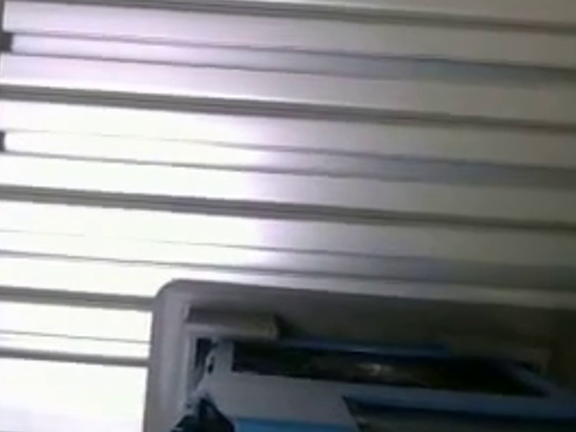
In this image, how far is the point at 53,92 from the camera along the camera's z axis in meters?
0.333

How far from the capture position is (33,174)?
0.333 m

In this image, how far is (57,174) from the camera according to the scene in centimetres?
33.3

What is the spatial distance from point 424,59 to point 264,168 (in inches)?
2.99

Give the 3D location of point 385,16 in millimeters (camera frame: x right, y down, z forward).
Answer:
(38, -79, 335)

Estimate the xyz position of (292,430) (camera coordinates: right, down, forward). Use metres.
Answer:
(0.001, 0.044, 0.178)

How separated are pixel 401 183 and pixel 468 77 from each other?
4.9 cm

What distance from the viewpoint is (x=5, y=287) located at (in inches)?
13.19

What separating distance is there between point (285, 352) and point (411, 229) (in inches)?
3.13

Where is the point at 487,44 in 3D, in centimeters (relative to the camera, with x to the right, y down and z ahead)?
(7.8, -6.8, 33.6)

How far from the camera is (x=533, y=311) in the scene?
1.108 ft

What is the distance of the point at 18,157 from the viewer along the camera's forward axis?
13.11 inches

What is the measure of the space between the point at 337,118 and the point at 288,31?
40mm

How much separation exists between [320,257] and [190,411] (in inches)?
5.73

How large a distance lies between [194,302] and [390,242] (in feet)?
0.259

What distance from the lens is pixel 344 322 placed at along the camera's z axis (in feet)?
1.085

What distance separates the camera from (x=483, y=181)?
13.28 inches

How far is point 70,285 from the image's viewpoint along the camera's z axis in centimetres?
33.4
